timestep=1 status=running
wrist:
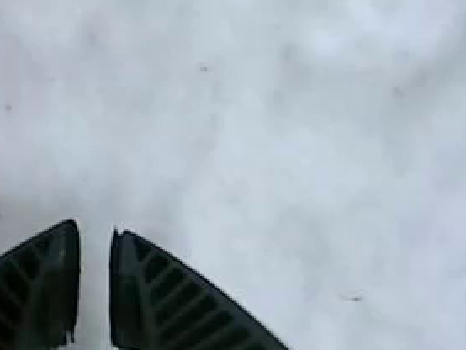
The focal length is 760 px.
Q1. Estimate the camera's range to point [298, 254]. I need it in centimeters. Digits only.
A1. 17.5

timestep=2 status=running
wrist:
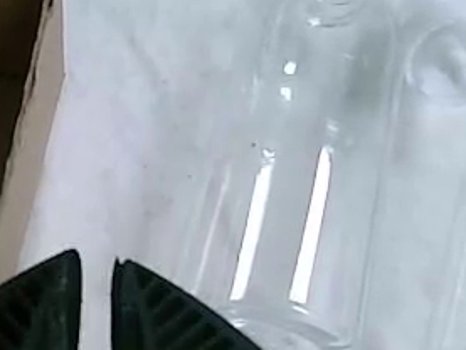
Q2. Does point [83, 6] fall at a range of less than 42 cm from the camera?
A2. yep

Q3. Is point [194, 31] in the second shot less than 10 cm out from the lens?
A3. nope

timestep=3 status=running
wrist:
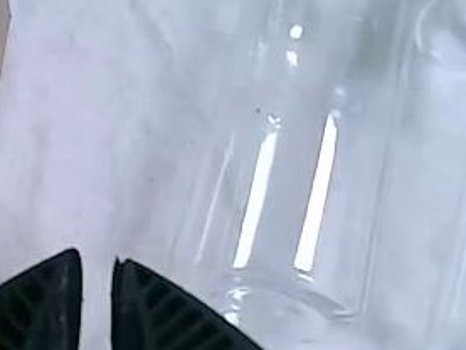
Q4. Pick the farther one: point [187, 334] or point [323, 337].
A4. point [323, 337]

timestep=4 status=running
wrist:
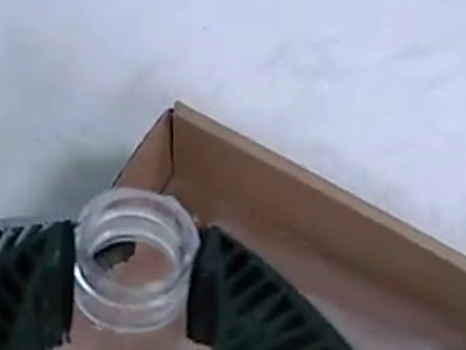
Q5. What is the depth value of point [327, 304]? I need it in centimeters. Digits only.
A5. 27.2

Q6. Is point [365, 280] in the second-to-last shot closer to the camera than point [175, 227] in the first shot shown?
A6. nope

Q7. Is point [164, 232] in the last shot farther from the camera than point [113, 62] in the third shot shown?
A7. nope

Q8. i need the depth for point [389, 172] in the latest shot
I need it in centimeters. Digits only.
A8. 29.1

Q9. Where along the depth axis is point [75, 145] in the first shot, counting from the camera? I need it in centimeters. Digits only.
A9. 16.3

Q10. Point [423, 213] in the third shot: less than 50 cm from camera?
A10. yep

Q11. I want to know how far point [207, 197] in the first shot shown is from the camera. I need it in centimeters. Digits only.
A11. 16.9

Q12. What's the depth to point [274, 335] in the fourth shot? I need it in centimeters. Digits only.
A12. 10.9

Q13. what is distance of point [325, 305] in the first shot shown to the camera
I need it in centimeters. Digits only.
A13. 17.5

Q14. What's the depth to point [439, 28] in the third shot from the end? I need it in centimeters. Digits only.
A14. 24.3

